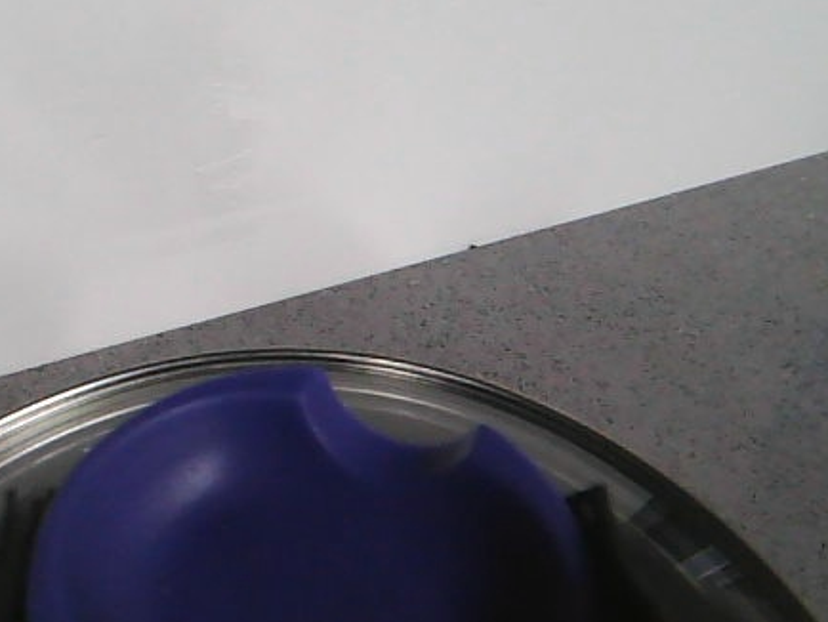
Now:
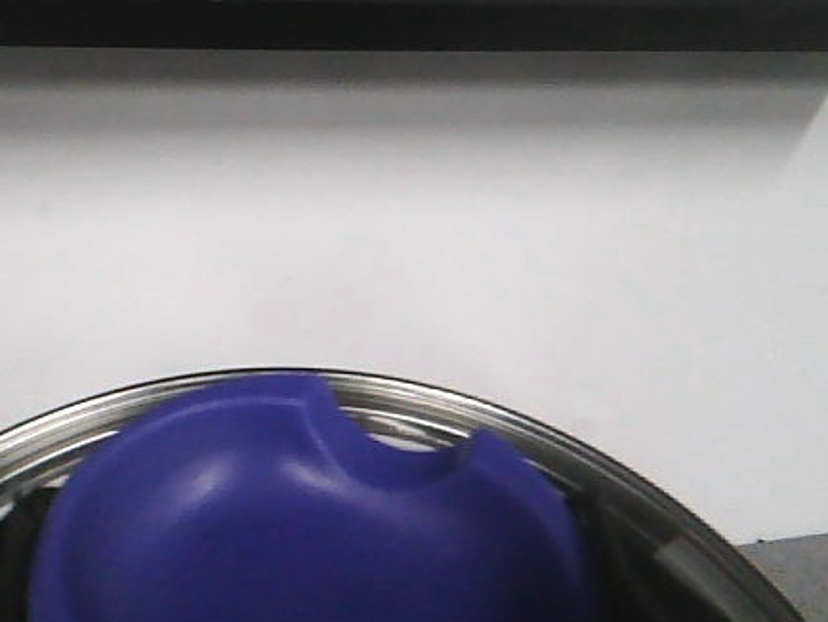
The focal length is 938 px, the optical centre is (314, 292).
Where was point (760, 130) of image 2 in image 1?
out of view
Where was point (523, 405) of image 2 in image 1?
[154, 103]
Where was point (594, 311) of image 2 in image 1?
out of view
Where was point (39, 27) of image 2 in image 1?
out of view
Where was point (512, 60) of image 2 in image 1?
out of view
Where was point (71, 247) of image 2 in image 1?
out of view
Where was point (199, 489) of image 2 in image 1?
moved
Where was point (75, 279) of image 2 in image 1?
out of view
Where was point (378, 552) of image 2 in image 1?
moved
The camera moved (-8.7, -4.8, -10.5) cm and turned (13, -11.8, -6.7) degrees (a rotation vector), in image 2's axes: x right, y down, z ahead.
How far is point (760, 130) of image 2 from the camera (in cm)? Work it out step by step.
Match in image 1: out of view, so can't triangulate
Estimated depth ≈ 43.6 cm
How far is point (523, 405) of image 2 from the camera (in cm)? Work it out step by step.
Match in image 1: (154, 103)
Lens distortion: small
Without the rotation = (154, 103) rotated by (-13, 11.8, 6.7) degrees = (360, 314)
Parallax in x = 360 - 523 = -163 px
Pixels from centre = 360 - 314 = 46 px
Depth = (focal length * move right - pixels from centre * move ahead) / parallax = (938 * (-8.7) - 46 * (-10.5)) / (-163) = (-8160.6 - (-483)) / (-163) = -7677.6 / (-163) = 47.1 cm
